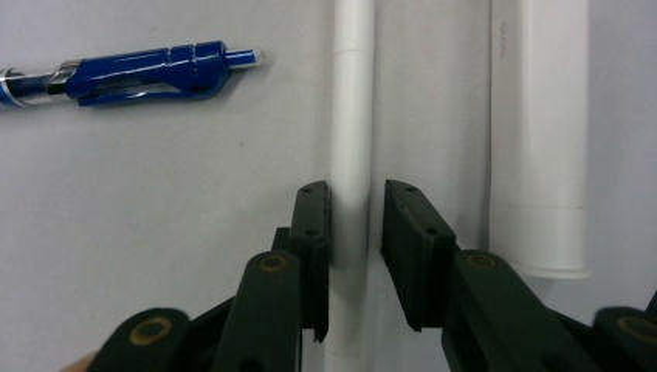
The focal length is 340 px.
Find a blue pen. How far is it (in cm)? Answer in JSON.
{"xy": [182, 73], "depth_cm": 10.5}
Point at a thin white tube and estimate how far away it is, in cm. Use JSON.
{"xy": [347, 324], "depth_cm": 9.5}
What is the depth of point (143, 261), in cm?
11.6
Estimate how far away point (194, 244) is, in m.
0.116
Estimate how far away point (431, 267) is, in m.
0.071
